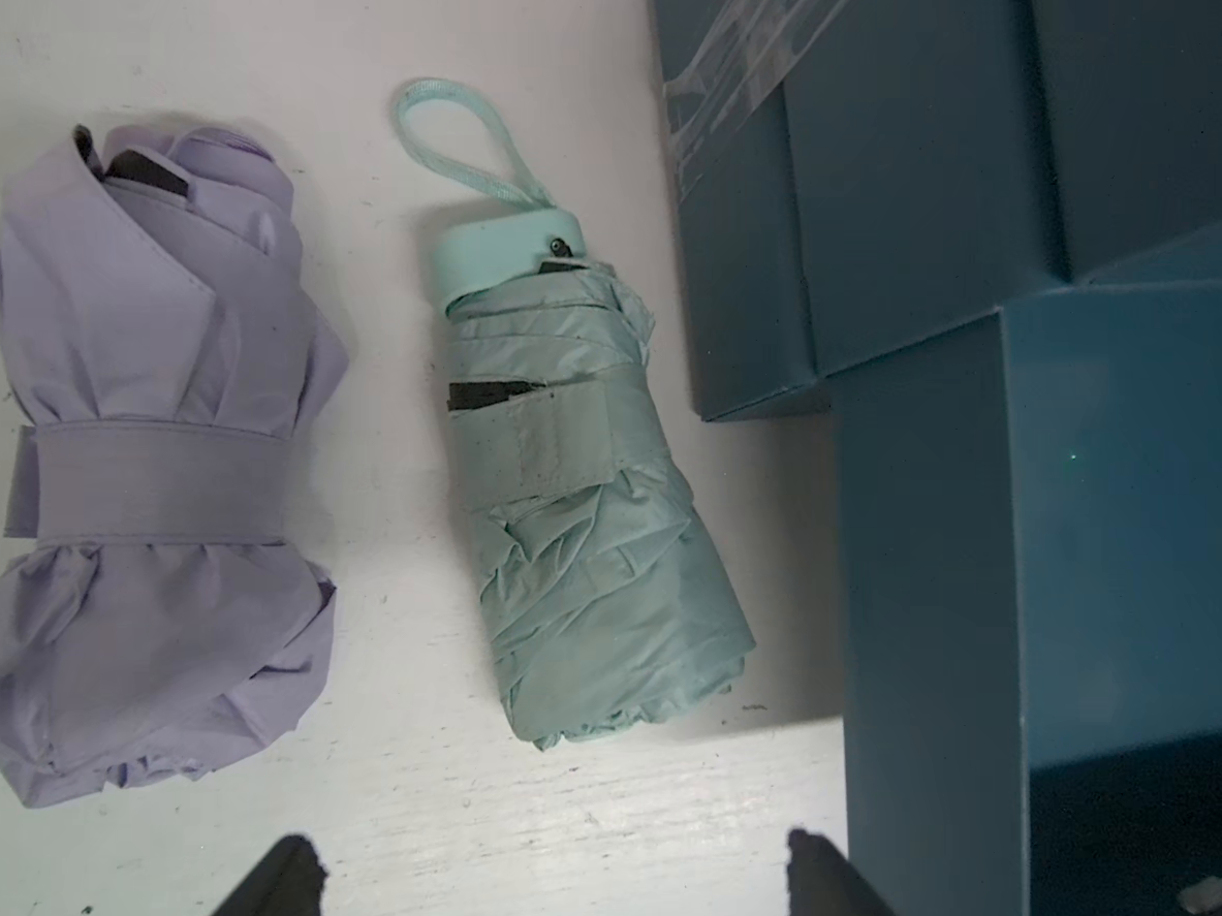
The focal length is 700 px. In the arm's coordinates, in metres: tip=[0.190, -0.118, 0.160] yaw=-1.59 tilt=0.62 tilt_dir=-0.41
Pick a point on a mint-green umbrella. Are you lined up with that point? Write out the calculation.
Mint-green umbrella: pixel (611, 604)
Where the gripper would land if it went straight down: (450, 679)
Offset right in the picture ≈ 0.042 m
Offset up in the picture ≈ 0.027 m
Picture right, in the arm's axes = (cos(yaw), sin(yaw)) = (cos(-1.59), sin(-1.59)) = (-0.019, -1.000)
Picture up, in the arm's axes = (-sin(yaw), cos(yaw)) = (1.000, -0.019)
Move = offset right · picture right + offset up · picture up = 0.042 · (-0.019, -1.000) + 0.027 · (1.000, -0.019) = (0.026, -0.043) m
Target = tip + move = (0.190, -0.118) + (0.026, -0.043) = (0.216, -0.161) m
Distance to move = √(0.026² + (-0.043)²) = 0.050 m
Lined up (within 0.02 m)? 0.050 ≥ 0.02, so no
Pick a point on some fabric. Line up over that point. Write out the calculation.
Fabric: pixel (149, 638)
Where the gripper would land if it went straight down: (450, 679)
Offset right in the picture ≈ -0.080 m
Offset up in the picture ≈ 0.021 m
Picture right, in the arm's axes = (cos(yaw), sin(yaw)) = (cos(-1.59), sin(-1.59)) = (-0.019, -1.000)
Picture up, in the arm's axes = (-sin(yaw), cos(yaw)) = (1.000, -0.019)
Move = offset right · picture right + offset up · picture up = -0.080 · (-0.019, -1.000) + 0.021 · (1.000, -0.019) = (0.023, 0.080) m
Target = tip + move = (0.190, -0.118) + (0.023, 0.080) = (0.213, -0.038) m
Distance to move = √(0.023² + 0.080²) = 0.083 m
Lined up before the move (within 0.02 m)? 0.083 ≥ 0.02, so no
